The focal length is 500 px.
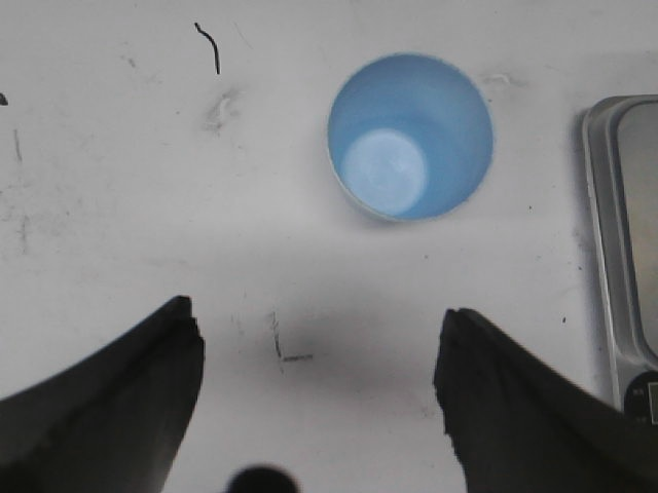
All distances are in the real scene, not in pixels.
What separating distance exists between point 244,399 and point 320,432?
0.047m

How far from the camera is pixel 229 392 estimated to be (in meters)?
0.285

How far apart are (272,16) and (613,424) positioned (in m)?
0.299

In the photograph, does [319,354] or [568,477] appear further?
[319,354]

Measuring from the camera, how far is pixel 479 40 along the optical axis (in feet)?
1.040

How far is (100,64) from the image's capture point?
30.6 centimetres

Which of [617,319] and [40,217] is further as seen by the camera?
[40,217]

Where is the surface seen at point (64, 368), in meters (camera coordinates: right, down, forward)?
(-0.148, 0.080, 0.282)

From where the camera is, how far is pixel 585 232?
0.303 meters

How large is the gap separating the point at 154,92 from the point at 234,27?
6.4cm

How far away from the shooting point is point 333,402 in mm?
286

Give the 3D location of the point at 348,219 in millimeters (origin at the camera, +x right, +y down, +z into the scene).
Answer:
(11, -3, 300)

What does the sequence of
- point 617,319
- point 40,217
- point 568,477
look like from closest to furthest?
point 568,477 → point 617,319 → point 40,217

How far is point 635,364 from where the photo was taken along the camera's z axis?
27.2 centimetres

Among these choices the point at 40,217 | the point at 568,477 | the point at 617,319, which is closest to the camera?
the point at 568,477

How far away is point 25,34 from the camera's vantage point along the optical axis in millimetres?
307

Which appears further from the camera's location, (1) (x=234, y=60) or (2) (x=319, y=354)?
(1) (x=234, y=60)

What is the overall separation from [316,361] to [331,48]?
0.620 ft

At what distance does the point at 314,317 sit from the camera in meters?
0.292

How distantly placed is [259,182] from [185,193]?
4.4cm

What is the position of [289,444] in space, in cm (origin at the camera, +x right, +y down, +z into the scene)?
(-2.3, 12.3, 28.2)

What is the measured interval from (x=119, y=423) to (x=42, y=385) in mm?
13

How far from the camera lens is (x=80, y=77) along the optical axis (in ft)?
1.000
